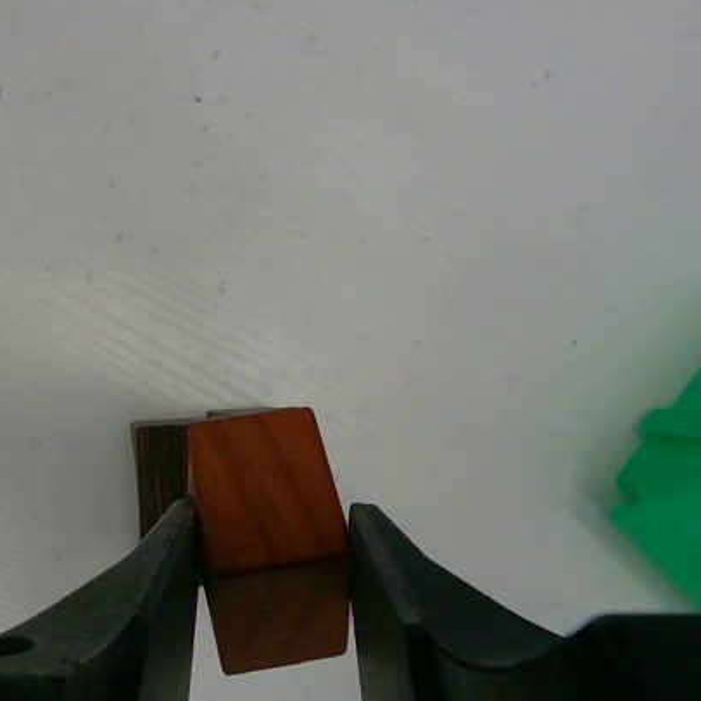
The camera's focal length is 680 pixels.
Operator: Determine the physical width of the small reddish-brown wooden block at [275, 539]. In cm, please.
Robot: About 2.8 centimeters across.
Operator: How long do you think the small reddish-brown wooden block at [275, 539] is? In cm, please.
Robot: Roughly 5.4 centimeters.
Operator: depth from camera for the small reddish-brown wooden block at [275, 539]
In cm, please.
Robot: The depth is 13.1 centimeters.
